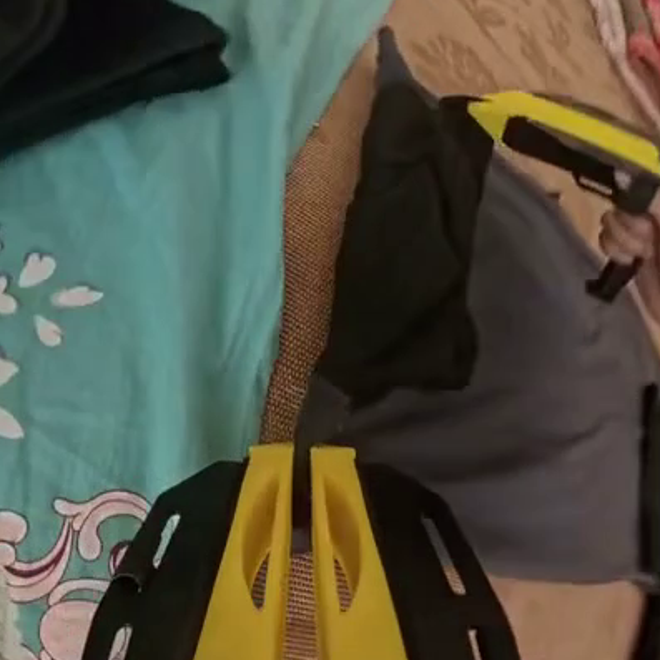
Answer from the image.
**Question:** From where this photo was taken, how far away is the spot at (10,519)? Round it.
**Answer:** 5 in.

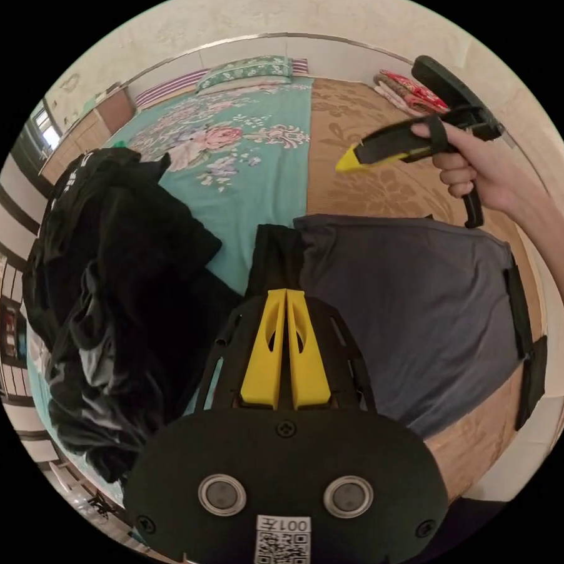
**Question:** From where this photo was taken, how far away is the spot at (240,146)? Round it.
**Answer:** 12 in.

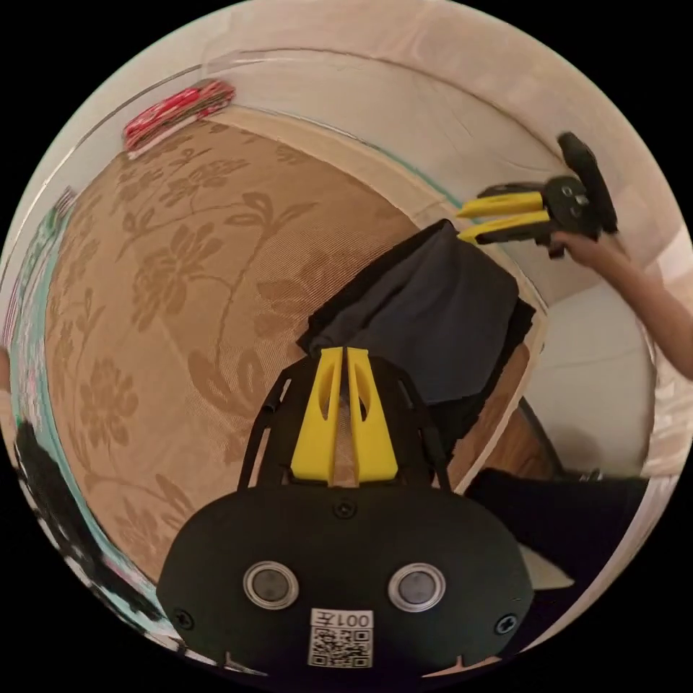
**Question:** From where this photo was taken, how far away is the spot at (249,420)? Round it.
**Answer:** 8 in.

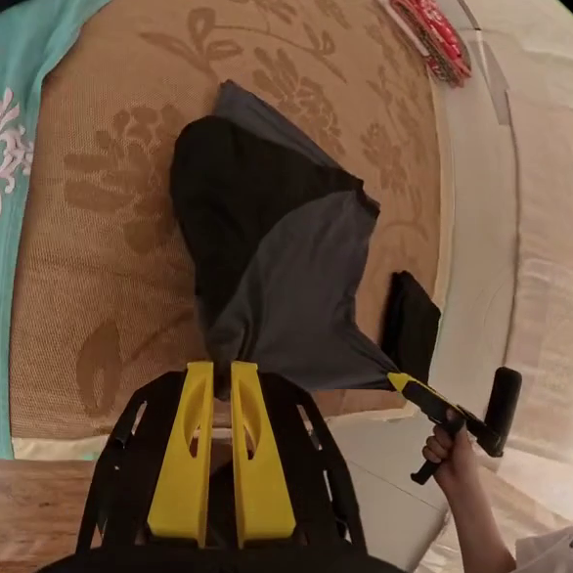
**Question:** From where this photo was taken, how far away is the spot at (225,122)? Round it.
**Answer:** 11 in.

